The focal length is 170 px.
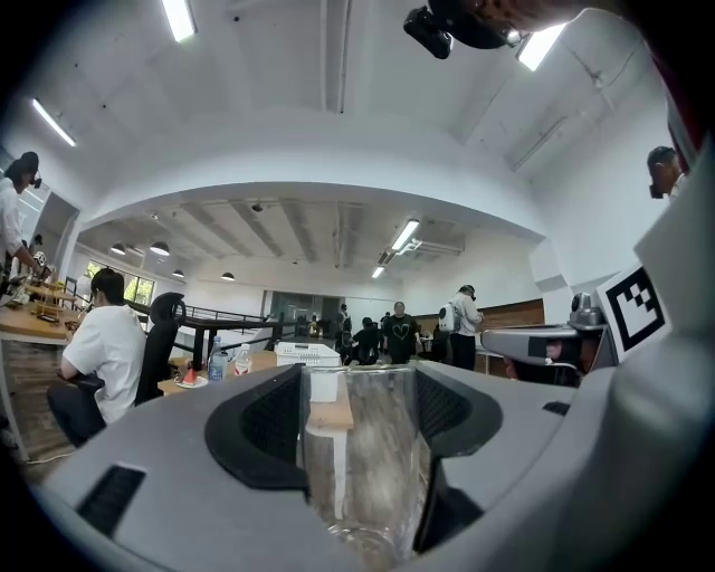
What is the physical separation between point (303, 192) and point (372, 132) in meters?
1.07

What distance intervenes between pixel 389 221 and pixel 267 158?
3.18 m

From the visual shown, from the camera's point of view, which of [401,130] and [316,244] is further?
[316,244]

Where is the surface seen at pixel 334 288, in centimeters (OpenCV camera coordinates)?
(-86.3, 25.2, 670.3)

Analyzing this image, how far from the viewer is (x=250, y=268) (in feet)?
20.94

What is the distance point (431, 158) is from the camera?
56.97 inches

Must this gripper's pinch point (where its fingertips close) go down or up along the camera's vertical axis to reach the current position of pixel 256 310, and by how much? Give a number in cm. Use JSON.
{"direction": "down", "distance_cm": 104.9}

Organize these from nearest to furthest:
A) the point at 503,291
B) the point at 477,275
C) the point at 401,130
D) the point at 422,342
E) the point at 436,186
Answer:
the point at 436,186, the point at 401,130, the point at 503,291, the point at 477,275, the point at 422,342

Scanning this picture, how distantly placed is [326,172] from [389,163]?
1.923 ft

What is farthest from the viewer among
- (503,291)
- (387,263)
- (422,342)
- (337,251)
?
(337,251)

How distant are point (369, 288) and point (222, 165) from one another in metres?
6.14

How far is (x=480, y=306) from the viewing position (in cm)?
295.6

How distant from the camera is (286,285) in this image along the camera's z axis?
646.9 cm

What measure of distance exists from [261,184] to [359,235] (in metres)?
3.70

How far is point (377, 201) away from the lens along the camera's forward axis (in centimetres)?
141.6

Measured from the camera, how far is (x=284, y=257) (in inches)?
263.21

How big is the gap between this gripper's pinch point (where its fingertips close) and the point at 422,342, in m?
4.59

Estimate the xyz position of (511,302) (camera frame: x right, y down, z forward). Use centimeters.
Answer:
(265.8, 33.9, 228.1)

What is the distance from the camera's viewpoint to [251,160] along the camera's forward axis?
4.098 feet

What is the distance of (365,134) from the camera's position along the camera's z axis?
1445 millimetres

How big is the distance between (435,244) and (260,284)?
6.36 metres

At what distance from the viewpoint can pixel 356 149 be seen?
53.85 inches

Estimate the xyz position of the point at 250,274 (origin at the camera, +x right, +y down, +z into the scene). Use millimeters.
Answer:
(-4367, -342, 6333)

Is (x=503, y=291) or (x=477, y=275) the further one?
(x=477, y=275)

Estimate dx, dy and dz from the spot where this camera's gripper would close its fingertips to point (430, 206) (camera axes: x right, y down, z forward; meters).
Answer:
(0.677, -0.757, 1.287)

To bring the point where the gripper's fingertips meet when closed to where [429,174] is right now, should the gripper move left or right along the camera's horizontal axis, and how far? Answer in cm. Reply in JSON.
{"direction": "right", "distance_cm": 69.1}
